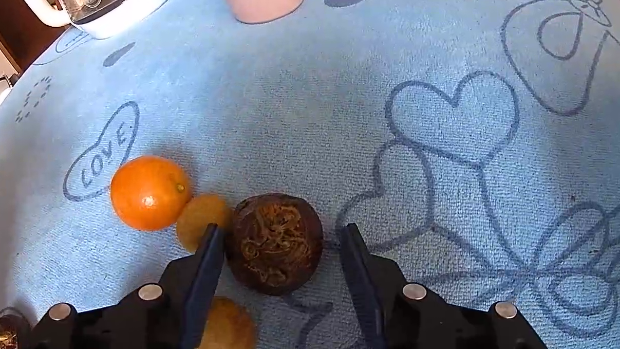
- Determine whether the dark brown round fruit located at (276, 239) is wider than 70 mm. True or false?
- false
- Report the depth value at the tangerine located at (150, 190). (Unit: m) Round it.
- The camera is 0.13 m from the tangerine located at (150, 190).
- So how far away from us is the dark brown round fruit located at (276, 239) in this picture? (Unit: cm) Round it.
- About 11 cm.
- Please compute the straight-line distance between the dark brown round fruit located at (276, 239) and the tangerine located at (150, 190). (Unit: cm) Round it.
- Around 6 cm.
